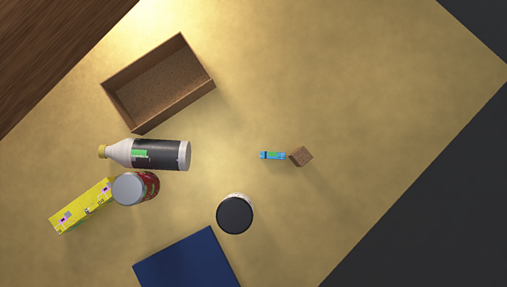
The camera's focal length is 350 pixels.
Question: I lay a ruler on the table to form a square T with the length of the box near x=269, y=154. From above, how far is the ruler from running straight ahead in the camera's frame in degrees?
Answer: around 3°

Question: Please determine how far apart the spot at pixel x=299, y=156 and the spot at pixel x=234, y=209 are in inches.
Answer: around 6.6 inches

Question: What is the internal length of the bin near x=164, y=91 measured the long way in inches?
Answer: around 7.8 inches

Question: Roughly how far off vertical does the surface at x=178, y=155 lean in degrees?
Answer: around 89°

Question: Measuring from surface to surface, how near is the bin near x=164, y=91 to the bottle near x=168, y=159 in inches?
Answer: around 0.3 inches

